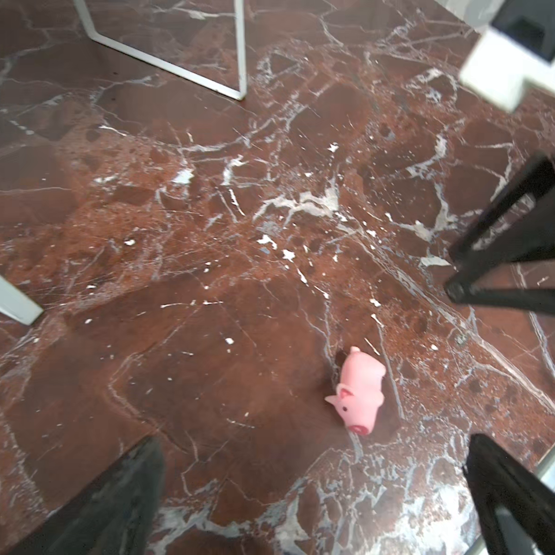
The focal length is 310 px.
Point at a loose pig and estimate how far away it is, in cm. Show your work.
Position in the image: (356, 394)
Opposite edges: (336, 384), (385, 398)
Size in pixels = √((385 − 336)² + (398 − 384)²) = 51 px
Real size ≈ 3.1 cm
Depth = focal length × real size ÷ size in pixels = 310 × 3.1 ÷ 51 = 18.8 cm
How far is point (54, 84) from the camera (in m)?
0.327
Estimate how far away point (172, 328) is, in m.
0.223
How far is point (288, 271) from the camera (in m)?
0.259
